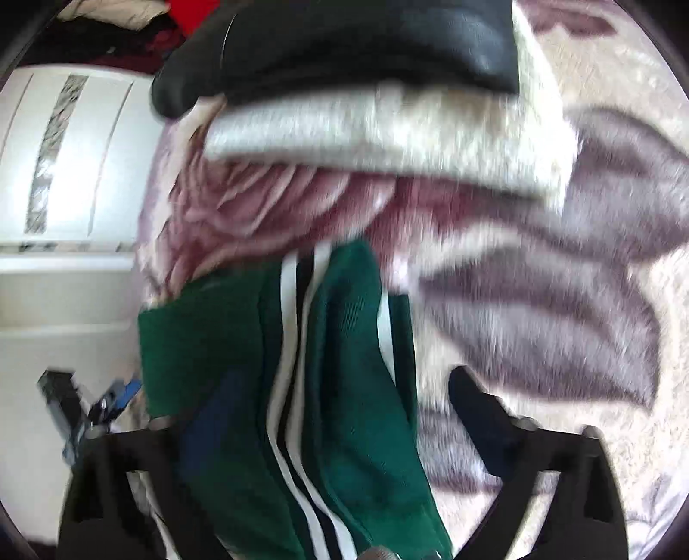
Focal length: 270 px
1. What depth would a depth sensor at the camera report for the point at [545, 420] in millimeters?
118
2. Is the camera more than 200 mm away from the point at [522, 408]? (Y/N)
N
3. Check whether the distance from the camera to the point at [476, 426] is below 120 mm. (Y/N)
Y
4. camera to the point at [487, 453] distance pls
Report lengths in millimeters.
69
